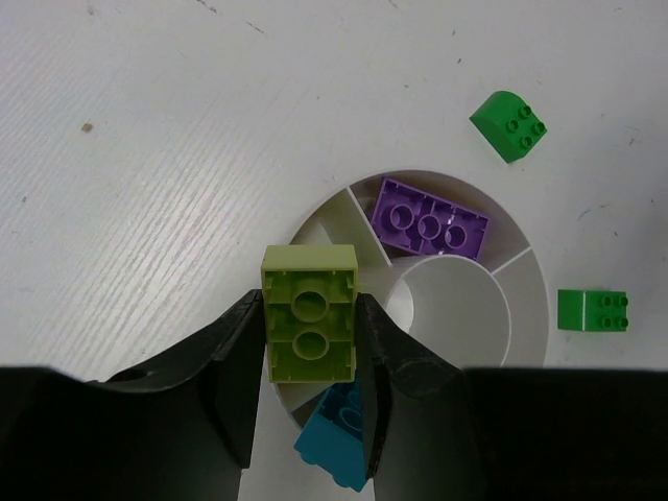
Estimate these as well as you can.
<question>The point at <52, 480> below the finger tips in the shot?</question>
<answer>yes</answer>
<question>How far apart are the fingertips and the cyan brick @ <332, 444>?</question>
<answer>5.8cm</answer>
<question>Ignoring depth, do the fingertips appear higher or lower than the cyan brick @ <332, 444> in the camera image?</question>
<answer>higher</answer>
